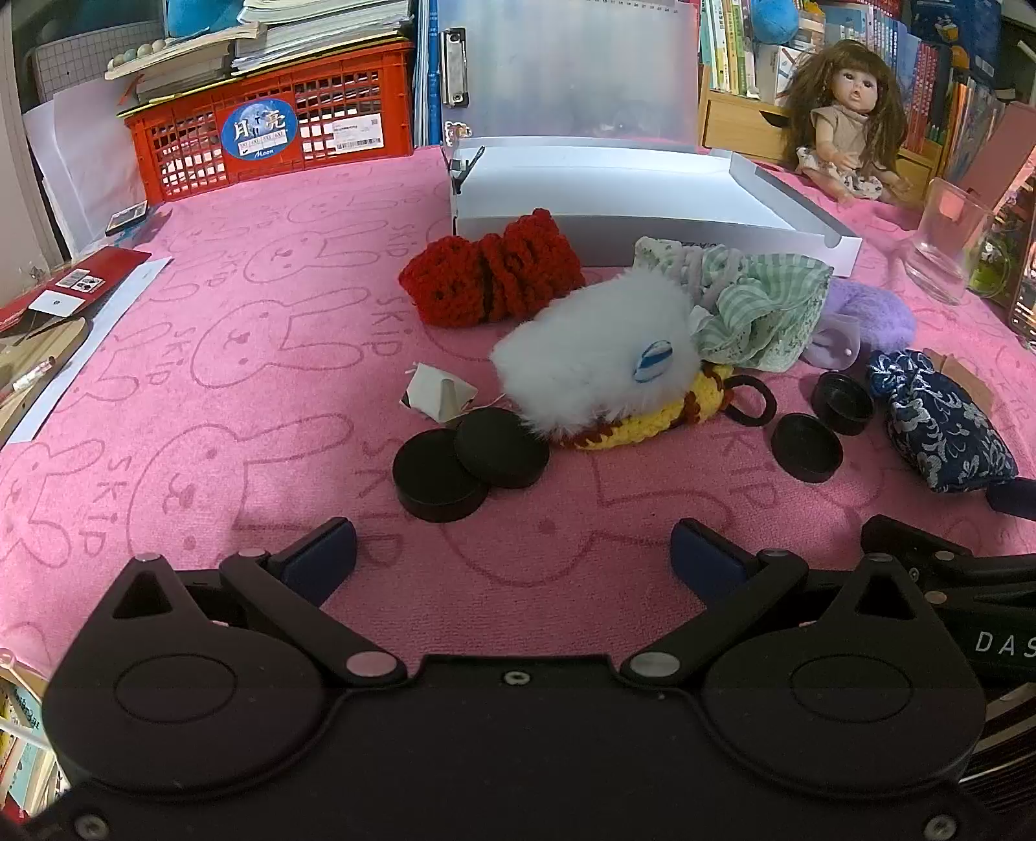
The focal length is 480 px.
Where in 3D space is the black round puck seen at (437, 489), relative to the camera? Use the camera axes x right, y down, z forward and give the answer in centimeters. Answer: (-2.6, 2.7, 15.8)
